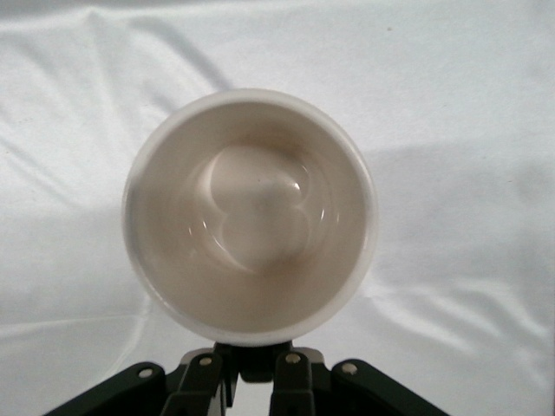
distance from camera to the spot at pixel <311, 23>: 30.4 centimetres
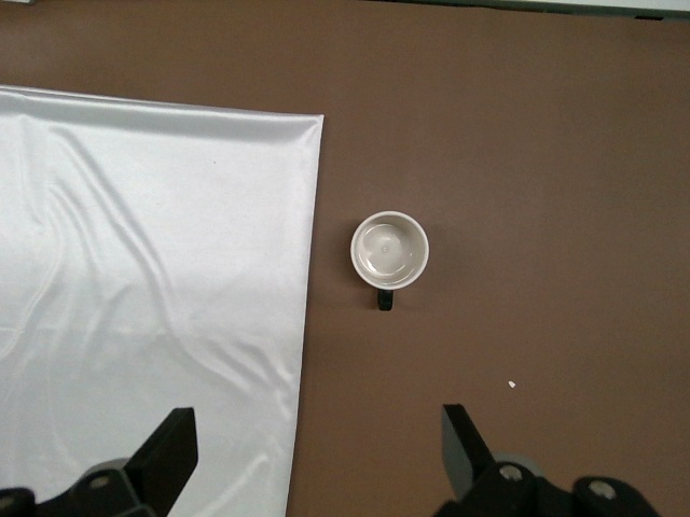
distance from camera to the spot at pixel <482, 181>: 58.0 centimetres
